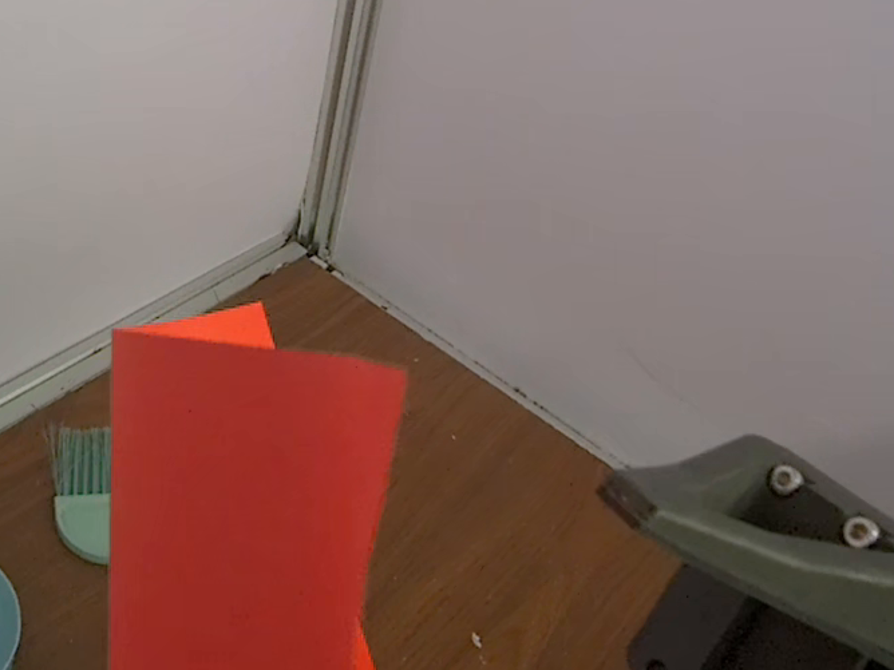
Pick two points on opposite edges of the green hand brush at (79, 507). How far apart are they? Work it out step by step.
Physical size: about 9.1 cm
Edges: (79, 429), (79, 555)
Apparent size = 555 - 429 = 126 px
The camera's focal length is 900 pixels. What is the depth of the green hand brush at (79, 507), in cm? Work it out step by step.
Distance = focal length * physical size / apparent size = 900 * 9.1 / 126 = 65.0 cm
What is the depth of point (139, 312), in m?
0.81
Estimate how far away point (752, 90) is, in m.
0.62
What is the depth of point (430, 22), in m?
0.77
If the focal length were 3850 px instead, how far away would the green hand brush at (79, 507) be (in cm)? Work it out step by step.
Distance = focal length * physical size / apparent size = 3850 * 9.1 / 126 = 278.1 cm
